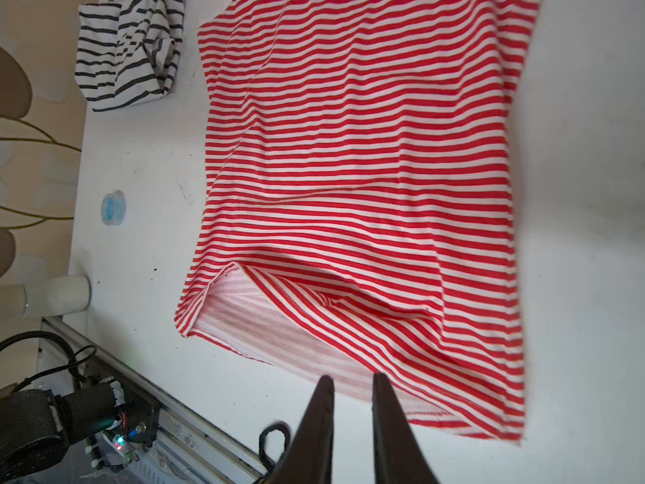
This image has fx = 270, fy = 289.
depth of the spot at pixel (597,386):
169 mm
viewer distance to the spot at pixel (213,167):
377 mm
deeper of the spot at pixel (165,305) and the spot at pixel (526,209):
the spot at pixel (165,305)
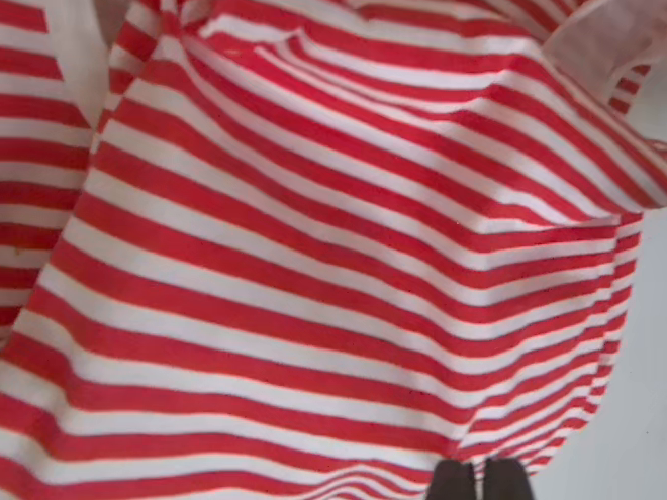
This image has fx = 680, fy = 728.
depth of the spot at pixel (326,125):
170 mm
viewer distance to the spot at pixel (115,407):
168 mm
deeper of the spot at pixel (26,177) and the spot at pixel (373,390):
the spot at pixel (373,390)
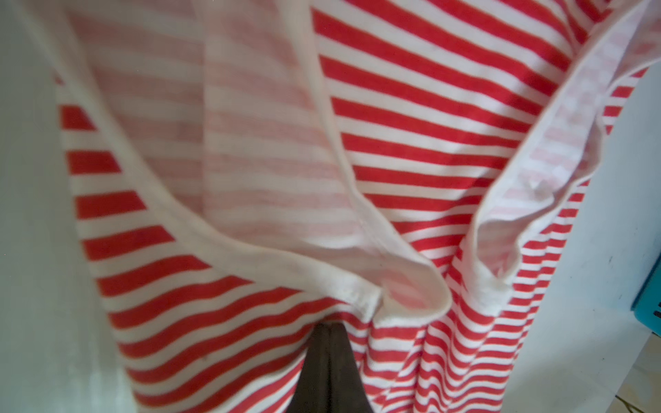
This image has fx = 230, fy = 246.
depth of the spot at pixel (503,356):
150 mm
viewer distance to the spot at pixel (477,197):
98 mm
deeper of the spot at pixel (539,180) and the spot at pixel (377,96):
the spot at pixel (539,180)
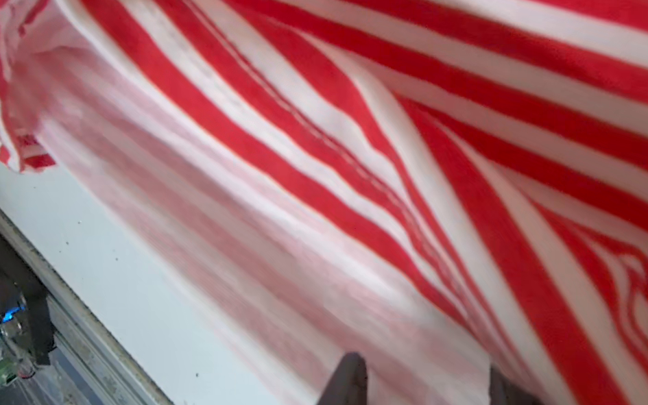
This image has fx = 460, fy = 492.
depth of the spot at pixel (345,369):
93 mm
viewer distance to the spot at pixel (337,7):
83 mm
